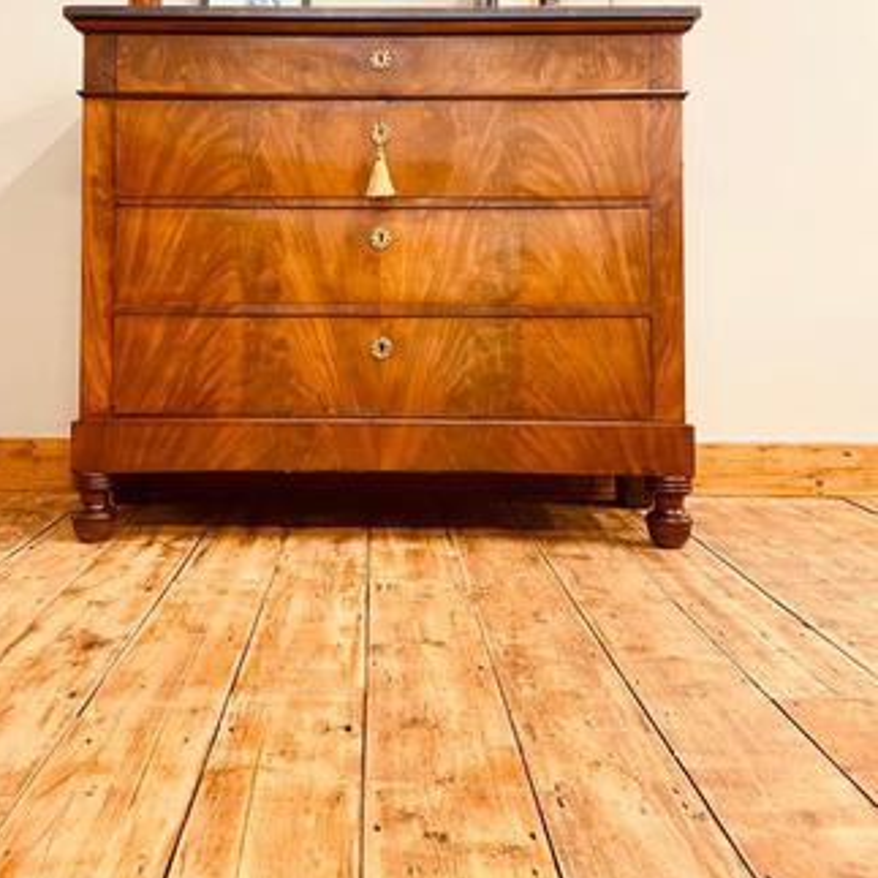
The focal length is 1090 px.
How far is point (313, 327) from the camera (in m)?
2.047
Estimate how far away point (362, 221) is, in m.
2.059
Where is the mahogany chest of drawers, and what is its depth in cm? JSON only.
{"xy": [381, 248], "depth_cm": 205.3}
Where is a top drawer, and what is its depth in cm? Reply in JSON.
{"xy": [379, 63], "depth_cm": 206.7}
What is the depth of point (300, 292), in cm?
205.3
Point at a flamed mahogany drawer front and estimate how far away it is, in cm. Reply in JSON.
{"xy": [381, 256], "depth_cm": 205.6}
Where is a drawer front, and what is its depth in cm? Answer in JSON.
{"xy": [381, 365], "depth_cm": 203.8}
